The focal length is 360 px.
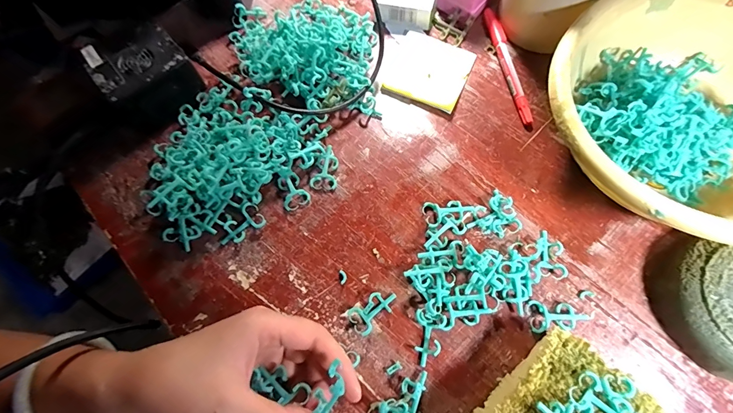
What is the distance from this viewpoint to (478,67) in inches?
14.37

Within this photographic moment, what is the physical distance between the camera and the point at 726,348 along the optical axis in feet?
0.798

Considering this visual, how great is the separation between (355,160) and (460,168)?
0.097 m

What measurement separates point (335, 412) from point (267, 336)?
9.0cm

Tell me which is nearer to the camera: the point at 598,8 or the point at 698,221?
the point at 698,221

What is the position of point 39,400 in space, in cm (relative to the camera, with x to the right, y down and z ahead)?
(-19.6, 11.6, 21.5)

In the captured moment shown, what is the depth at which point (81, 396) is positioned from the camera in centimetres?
20.2

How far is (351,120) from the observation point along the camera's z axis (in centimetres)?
34.8

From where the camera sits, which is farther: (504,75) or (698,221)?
(504,75)

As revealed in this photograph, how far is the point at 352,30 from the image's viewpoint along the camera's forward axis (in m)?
0.361

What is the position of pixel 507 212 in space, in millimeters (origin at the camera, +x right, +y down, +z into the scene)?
(119, 5, 304)

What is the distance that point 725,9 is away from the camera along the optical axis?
0.988 ft

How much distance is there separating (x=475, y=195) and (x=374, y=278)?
116 millimetres

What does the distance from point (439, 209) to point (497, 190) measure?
0.186 ft

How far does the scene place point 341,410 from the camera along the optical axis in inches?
10.33

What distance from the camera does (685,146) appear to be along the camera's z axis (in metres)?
0.280

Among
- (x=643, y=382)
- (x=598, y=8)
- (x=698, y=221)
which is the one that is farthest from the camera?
(x=598, y=8)

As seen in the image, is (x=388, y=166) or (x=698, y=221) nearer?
(x=698, y=221)

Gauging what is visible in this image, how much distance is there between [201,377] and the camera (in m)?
0.198

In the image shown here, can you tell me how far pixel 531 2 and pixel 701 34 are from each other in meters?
0.152

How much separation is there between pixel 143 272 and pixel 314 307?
148 mm

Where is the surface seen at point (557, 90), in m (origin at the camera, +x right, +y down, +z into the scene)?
(0.145, -0.088, 0.272)

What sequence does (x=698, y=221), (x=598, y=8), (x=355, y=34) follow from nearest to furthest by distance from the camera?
1. (x=698, y=221)
2. (x=598, y=8)
3. (x=355, y=34)
